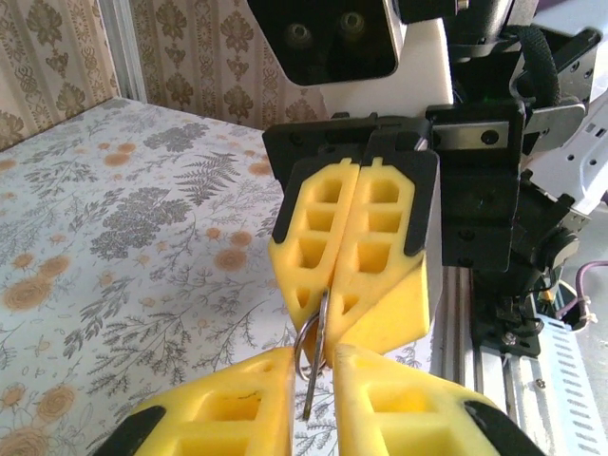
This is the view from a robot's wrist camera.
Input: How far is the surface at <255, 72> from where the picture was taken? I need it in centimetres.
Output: Its depth is about 72.9 centimetres.
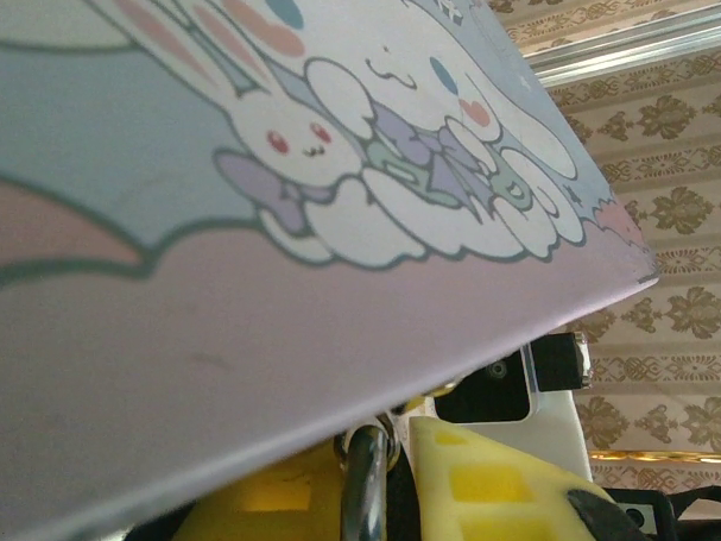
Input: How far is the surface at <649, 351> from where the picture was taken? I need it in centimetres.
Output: Its depth is about 60.0 centimetres.
